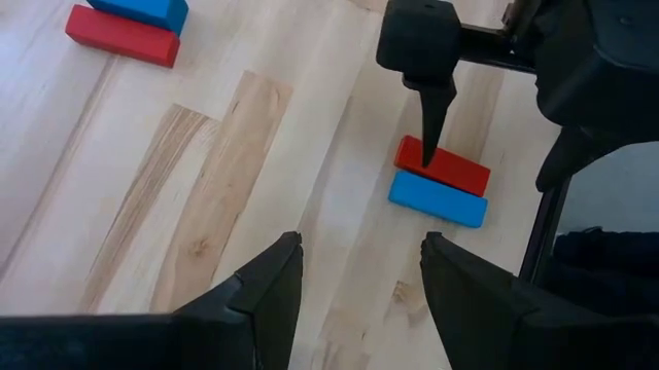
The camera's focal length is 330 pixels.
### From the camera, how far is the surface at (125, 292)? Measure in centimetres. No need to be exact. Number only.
25

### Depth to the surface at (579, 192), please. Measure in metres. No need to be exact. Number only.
1.11

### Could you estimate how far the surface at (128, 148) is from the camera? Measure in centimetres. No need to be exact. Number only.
26

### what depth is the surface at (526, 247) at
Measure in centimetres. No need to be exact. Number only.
28

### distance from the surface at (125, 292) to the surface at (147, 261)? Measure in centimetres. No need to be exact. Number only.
3

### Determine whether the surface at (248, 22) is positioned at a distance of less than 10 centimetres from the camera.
Nope

